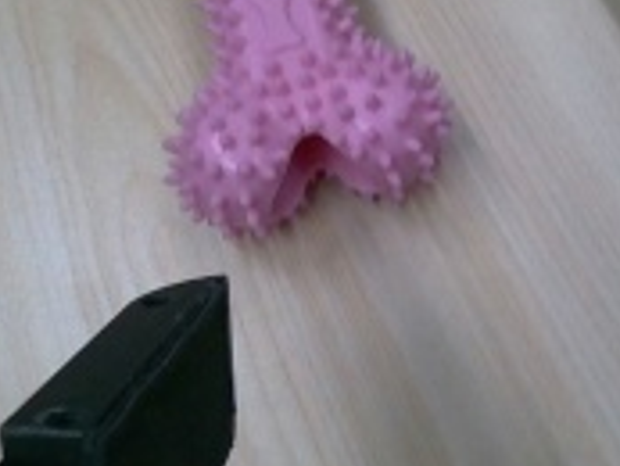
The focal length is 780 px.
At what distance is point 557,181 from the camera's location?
0.169 m

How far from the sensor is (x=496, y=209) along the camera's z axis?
17.0 cm

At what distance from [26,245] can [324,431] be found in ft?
0.269

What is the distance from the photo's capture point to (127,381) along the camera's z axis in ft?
0.242

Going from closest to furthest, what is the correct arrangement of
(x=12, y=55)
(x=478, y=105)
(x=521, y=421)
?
1. (x=521, y=421)
2. (x=478, y=105)
3. (x=12, y=55)

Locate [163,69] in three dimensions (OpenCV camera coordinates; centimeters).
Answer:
(-3.5, -4.0, 19.8)

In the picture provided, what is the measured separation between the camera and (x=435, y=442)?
6.13 inches

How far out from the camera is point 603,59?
0.579ft

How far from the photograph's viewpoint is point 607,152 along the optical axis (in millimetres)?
169

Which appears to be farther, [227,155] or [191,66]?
[191,66]

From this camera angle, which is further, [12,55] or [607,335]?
[12,55]

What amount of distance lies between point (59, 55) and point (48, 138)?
0.074 ft

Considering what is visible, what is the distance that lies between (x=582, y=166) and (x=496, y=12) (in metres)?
0.045

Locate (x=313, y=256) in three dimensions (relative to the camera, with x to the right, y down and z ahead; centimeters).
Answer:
(0.1, 0.5, 17.4)

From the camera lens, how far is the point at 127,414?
0.232ft

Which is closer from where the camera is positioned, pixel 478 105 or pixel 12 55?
pixel 478 105

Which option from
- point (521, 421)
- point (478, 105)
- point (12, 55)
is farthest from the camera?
point (12, 55)

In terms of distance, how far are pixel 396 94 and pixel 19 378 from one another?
0.102m

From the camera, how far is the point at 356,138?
0.497 feet

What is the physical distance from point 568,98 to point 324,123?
61mm

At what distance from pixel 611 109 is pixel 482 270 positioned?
0.049 m

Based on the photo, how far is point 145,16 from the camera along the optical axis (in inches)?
8.07

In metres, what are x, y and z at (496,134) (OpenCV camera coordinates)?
(0.043, -0.023, 0.176)
